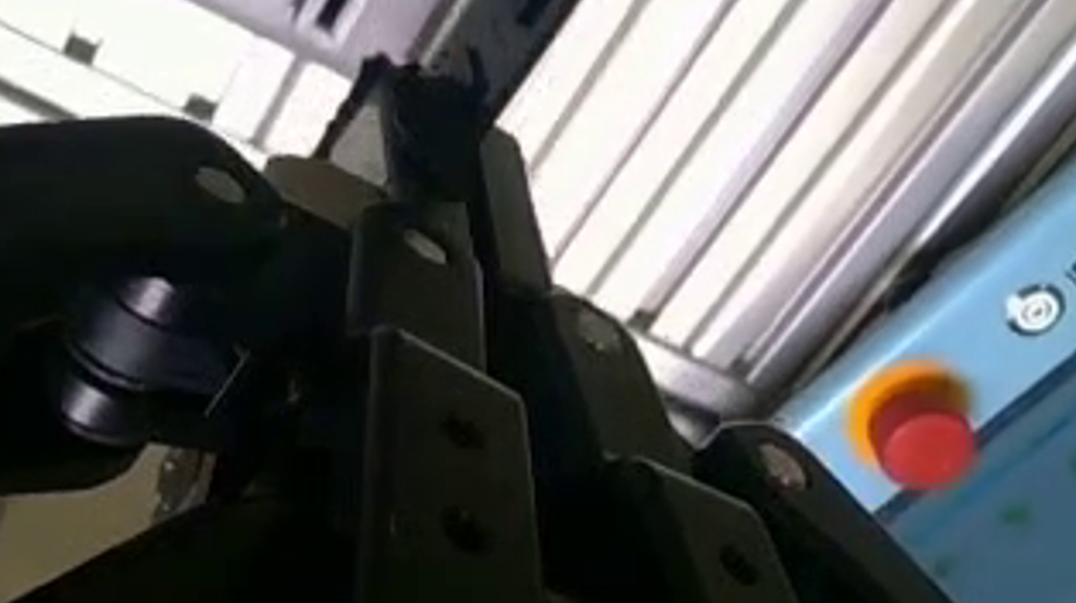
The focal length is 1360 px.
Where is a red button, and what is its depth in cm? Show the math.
Location: (920, 433)
Endpoints: (898, 392), (944, 484)
Size in pixels = √((944 − 898)² + (484 − 392)²) = 103 px
Real size ≈ 3.1 cm
Depth = focal length × real size ÷ size in pixels = 1360 × 3.1 ÷ 103 = 40.9 cm
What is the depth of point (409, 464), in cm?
8.6
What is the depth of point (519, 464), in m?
0.093
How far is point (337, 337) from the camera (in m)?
0.103
